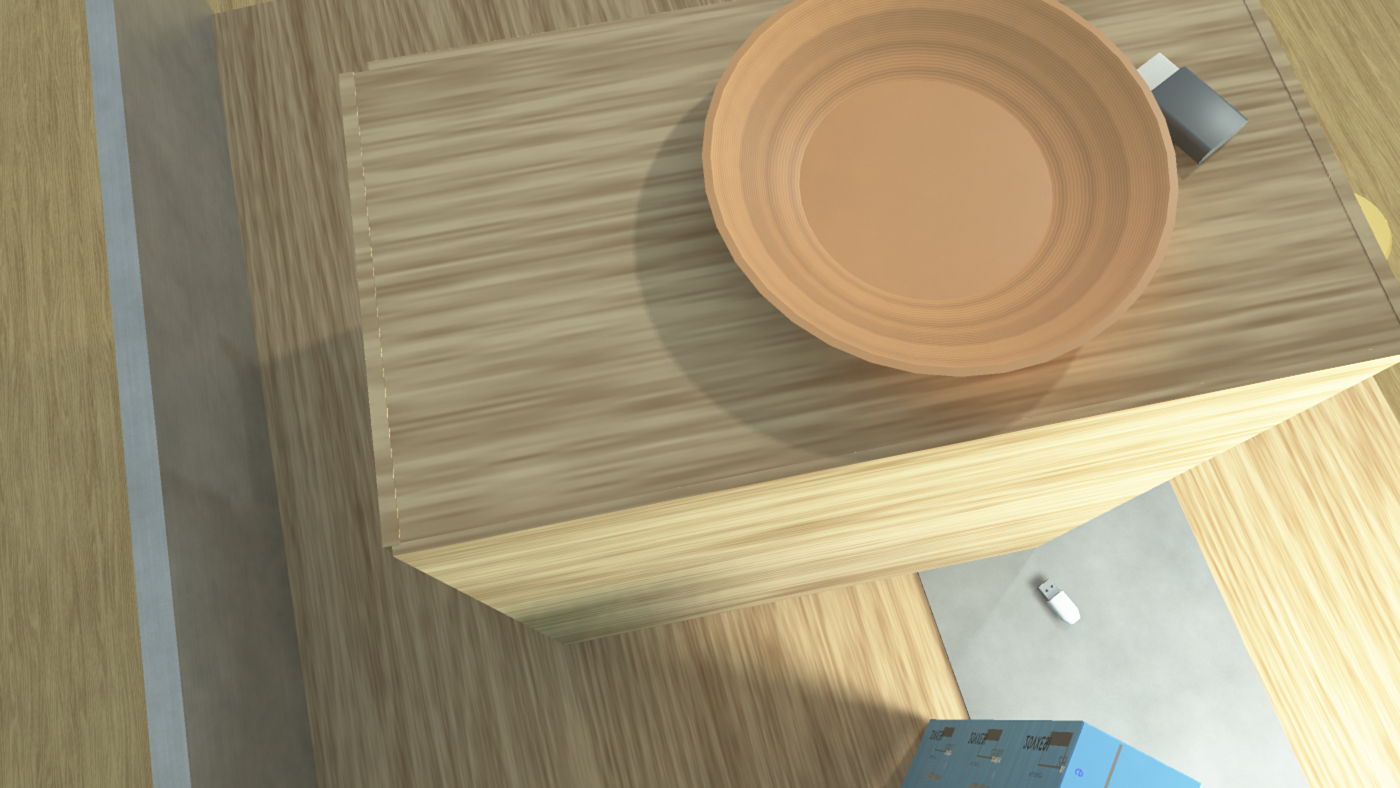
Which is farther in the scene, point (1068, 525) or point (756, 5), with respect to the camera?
point (1068, 525)

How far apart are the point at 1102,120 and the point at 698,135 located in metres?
0.152

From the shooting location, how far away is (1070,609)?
70.3 cm

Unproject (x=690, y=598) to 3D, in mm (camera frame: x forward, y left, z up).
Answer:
(590, 6, -128)

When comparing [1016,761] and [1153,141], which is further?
[1016,761]

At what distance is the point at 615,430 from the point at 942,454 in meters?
0.118

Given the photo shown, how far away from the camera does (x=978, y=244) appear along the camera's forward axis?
0.348m

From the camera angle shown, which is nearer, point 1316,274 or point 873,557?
point 1316,274

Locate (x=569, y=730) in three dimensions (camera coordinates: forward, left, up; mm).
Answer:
(689, 96, -247)

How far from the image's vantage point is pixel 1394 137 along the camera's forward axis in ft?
5.517

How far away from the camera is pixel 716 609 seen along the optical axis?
68.3 centimetres

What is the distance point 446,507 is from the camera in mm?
321

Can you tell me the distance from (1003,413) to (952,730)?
35.6 cm

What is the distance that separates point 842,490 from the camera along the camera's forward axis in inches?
14.34

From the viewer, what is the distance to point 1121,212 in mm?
338

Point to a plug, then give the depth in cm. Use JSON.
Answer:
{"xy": [1059, 602], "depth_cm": 70.5}

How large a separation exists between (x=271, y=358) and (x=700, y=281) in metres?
0.566

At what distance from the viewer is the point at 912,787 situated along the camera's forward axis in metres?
0.640
